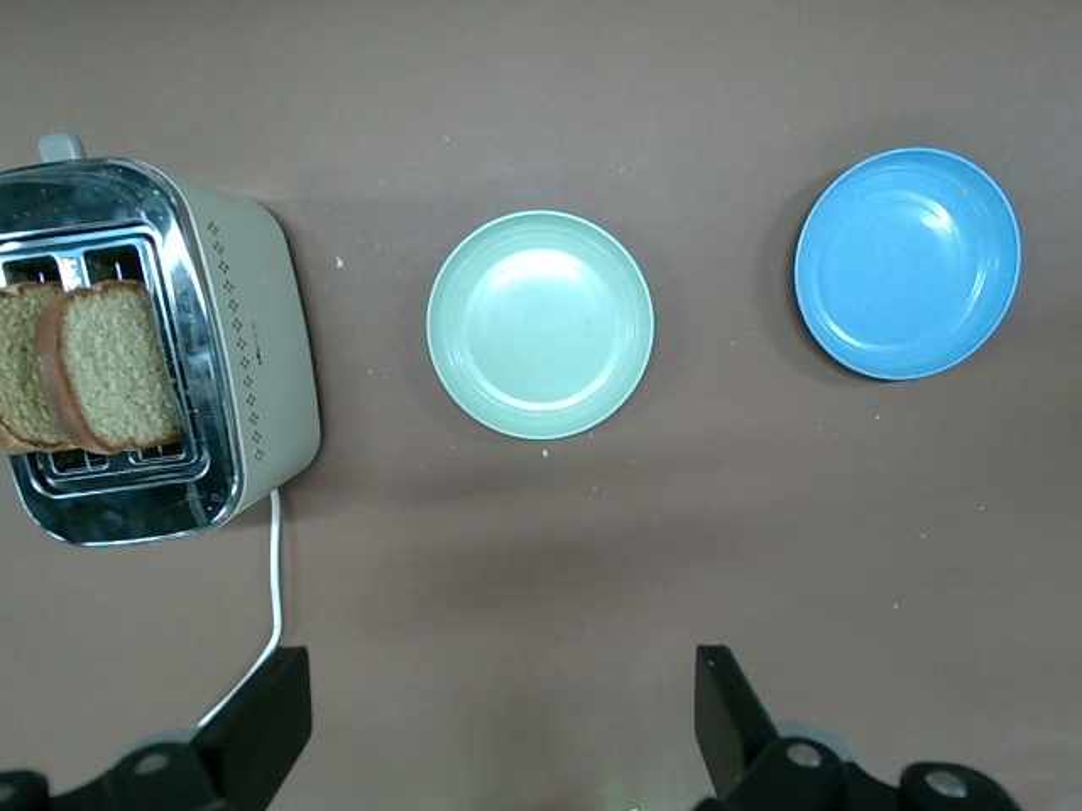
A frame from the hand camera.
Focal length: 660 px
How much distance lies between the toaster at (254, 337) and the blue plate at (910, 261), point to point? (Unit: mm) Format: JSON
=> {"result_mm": 553}
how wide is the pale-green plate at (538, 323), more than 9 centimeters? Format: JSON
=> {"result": true}
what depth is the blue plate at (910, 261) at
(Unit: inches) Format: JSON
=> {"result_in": 22.8}
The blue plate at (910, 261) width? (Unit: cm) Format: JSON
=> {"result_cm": 19.9}
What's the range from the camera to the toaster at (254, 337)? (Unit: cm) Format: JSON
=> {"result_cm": 47.5}
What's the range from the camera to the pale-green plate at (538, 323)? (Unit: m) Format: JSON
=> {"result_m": 0.591}
